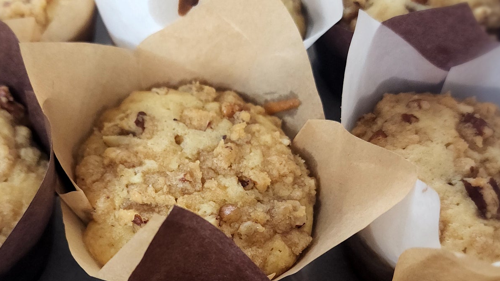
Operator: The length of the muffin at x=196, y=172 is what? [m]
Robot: 0.072
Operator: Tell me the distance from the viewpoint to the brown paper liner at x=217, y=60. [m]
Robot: 0.243
